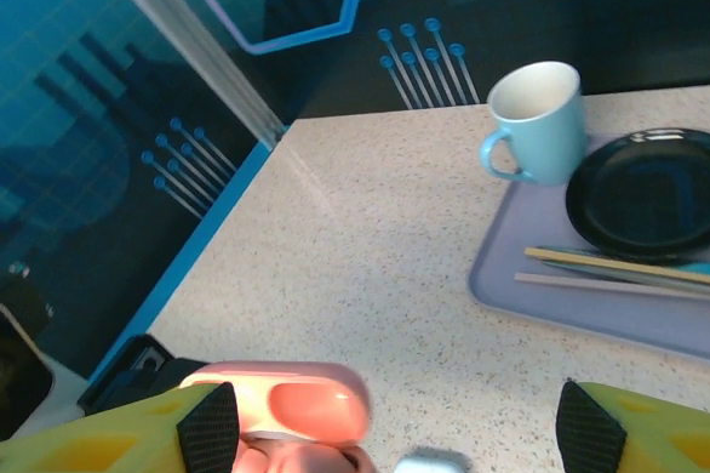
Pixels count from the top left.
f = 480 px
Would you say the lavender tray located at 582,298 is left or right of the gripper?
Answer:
Right.
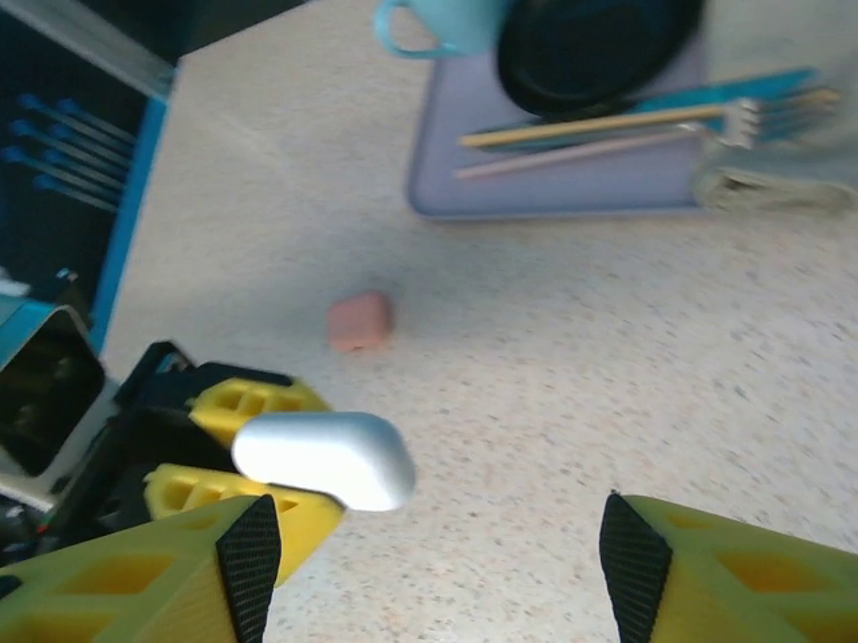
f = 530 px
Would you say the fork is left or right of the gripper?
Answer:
Right.
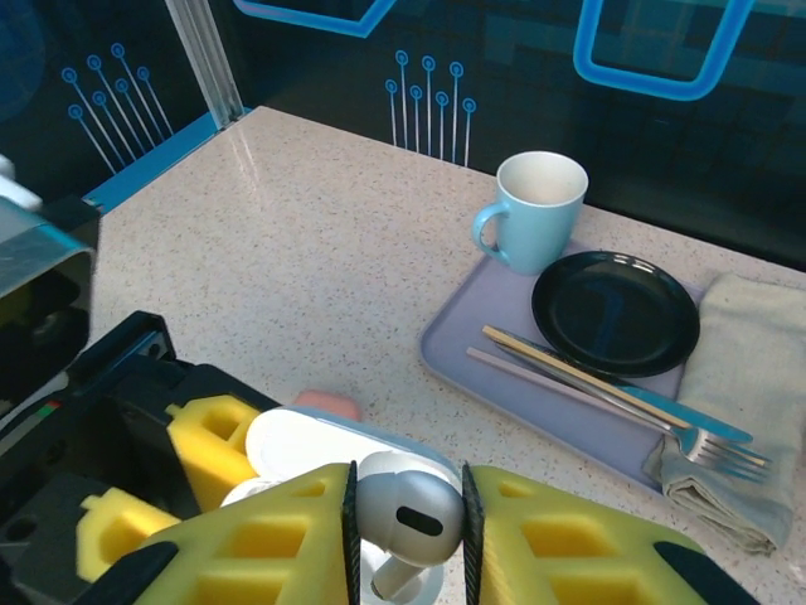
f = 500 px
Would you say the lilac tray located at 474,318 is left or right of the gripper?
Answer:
Right.
